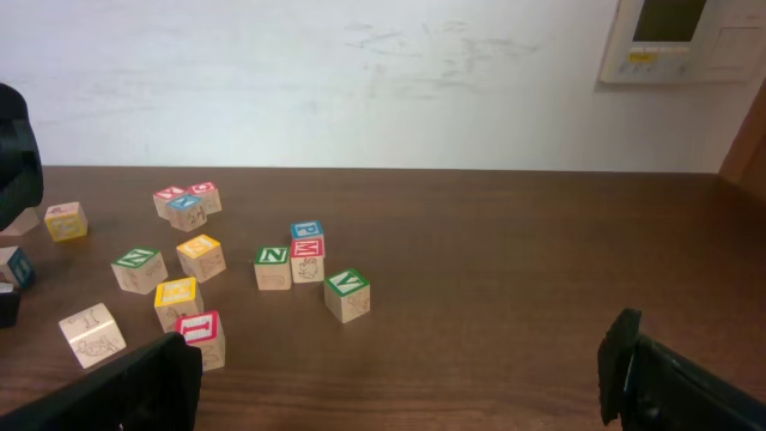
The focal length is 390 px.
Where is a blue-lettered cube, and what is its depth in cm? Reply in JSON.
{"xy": [187, 217], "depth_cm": 45.0}
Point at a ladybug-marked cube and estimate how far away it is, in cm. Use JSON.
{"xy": [139, 268], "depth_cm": 34.8}
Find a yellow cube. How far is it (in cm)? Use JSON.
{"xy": [65, 216], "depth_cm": 42.9}
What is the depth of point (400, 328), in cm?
32.9
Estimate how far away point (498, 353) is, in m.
0.308
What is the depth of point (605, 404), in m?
0.090
